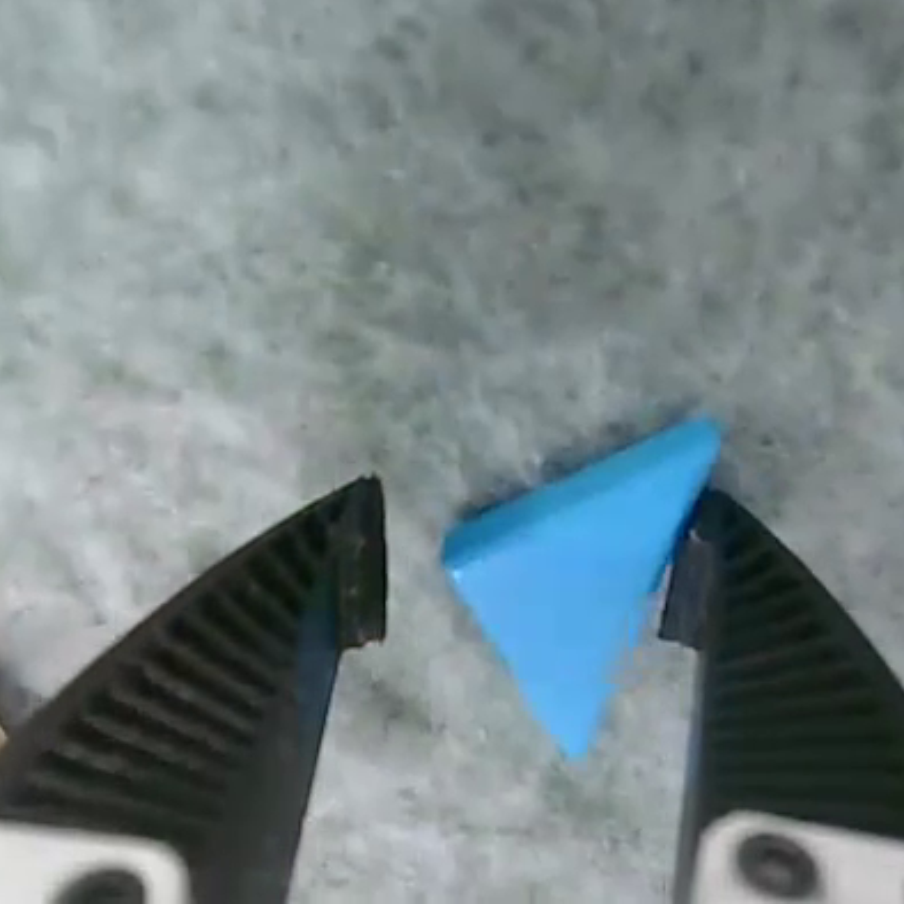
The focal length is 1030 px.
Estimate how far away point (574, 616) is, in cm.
12.1
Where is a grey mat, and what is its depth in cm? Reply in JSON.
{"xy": [56, 76], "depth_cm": 10.8}
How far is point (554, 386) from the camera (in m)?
0.119
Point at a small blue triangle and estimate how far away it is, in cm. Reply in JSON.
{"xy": [586, 572], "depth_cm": 11.9}
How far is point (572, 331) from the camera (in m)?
0.116
